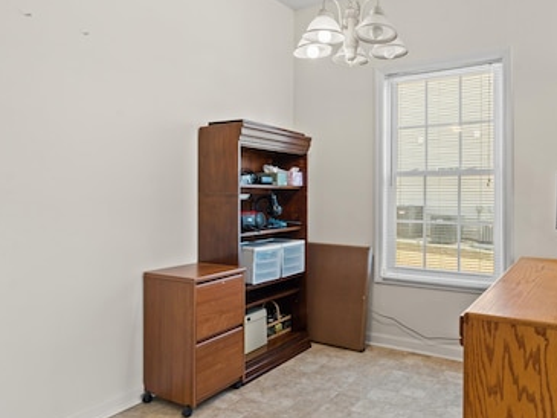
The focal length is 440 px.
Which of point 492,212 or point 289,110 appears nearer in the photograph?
point 492,212

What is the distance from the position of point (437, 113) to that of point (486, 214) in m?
0.89

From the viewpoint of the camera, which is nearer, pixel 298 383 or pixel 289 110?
pixel 298 383

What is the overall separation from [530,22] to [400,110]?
3.77ft

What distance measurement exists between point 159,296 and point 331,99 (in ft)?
7.03

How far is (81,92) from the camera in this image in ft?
8.38

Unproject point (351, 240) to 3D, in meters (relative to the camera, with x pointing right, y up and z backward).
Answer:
(0.65, -0.26, -3.71)

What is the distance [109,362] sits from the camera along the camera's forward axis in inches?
107

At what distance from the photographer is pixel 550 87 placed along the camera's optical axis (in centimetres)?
273

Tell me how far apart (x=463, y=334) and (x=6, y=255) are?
82.9 inches

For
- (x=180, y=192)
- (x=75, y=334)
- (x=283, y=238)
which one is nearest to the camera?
(x=75, y=334)

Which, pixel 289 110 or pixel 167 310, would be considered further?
pixel 289 110

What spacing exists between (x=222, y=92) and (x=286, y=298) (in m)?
1.79

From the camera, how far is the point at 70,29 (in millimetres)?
2501

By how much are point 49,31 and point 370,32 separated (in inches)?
65.7

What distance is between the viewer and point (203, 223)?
3.18 meters

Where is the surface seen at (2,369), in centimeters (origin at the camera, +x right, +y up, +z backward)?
(-126, -75, -232)

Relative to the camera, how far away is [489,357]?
123 centimetres

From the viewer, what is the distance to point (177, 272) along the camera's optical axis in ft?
9.30

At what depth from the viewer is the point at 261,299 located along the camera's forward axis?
349cm

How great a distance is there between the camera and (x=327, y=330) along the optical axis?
143 inches

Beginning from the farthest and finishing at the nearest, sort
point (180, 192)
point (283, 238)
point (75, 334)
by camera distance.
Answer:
point (283, 238) → point (180, 192) → point (75, 334)

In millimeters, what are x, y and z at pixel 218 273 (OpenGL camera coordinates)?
(-335, -387, -2760)
